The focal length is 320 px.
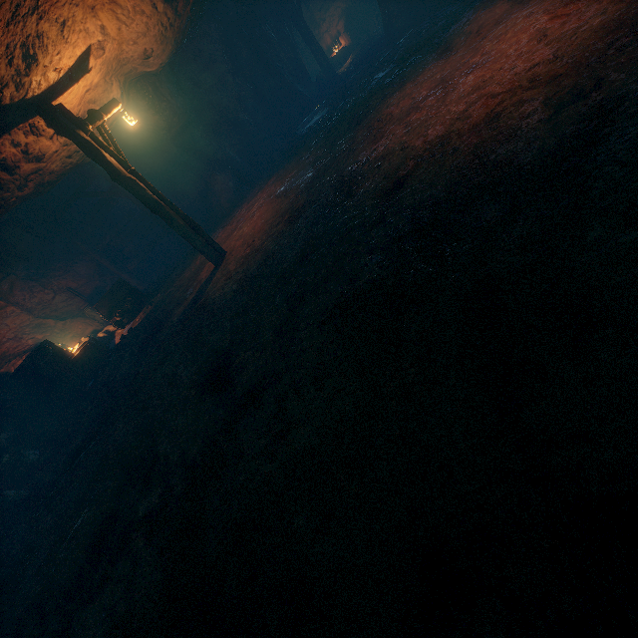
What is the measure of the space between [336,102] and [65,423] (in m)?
14.4

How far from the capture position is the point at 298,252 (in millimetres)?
5781

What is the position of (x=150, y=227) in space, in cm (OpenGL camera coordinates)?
(-714, 386, -1348)

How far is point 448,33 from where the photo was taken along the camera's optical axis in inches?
321

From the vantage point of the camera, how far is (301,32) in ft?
53.7

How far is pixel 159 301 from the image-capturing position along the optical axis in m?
11.1

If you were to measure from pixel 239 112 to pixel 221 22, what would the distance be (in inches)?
125

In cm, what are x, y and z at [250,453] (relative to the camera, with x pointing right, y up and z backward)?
(-70, -137, -325)

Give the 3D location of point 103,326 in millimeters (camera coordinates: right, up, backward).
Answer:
(-9414, -326, -13914)

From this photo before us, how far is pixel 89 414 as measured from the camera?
25.6ft

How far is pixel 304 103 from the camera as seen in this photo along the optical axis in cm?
1534

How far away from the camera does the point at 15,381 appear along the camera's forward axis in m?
11.5

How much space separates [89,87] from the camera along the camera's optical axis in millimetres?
8336

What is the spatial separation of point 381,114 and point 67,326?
1494cm

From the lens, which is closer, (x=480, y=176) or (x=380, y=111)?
(x=480, y=176)

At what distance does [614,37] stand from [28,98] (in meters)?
9.36

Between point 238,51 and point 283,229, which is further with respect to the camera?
point 238,51

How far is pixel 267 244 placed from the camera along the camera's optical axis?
726 cm

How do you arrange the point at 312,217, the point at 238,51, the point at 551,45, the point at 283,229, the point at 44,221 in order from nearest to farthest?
the point at 551,45 < the point at 312,217 < the point at 283,229 < the point at 44,221 < the point at 238,51

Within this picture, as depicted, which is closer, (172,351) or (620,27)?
(620,27)

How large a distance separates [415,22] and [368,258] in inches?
491

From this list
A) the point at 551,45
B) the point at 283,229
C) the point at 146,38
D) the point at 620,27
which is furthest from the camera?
the point at 146,38

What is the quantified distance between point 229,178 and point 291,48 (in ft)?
28.0
